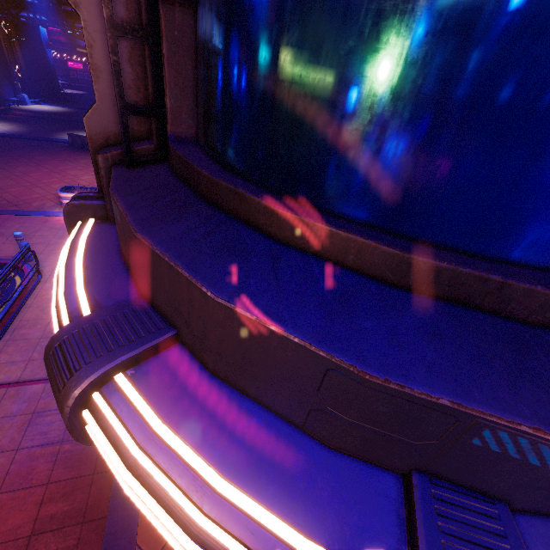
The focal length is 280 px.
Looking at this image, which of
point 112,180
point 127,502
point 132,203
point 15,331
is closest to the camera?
point 132,203

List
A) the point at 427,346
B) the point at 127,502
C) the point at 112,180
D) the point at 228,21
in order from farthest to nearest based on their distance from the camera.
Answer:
the point at 127,502 > the point at 112,180 > the point at 228,21 > the point at 427,346

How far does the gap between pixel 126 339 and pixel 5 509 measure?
5540mm

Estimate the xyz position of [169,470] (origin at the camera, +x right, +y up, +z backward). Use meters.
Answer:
(-0.52, -0.97, -1.36)

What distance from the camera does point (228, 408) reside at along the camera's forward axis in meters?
1.63

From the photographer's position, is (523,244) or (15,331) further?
(15,331)

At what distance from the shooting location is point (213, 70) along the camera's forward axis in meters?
1.98

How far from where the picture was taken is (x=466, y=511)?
4.27ft

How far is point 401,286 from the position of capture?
4.86 ft

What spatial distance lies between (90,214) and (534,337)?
3.97m

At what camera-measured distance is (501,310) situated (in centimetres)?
140

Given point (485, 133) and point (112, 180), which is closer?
point (485, 133)

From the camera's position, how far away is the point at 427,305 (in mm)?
1428

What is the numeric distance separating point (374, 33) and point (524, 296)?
4.60 ft

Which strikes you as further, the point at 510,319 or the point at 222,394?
the point at 222,394

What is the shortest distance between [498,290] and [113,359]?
2151mm

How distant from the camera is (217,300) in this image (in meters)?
1.42

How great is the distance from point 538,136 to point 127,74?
3389mm

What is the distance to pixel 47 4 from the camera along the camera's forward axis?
1905 cm

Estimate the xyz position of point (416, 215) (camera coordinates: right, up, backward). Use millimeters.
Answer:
(754, 319, -1467)

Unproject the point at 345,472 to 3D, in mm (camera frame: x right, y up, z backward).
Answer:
(370, -1041, -1451)

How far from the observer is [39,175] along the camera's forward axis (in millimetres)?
15617

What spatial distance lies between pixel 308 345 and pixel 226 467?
77 centimetres
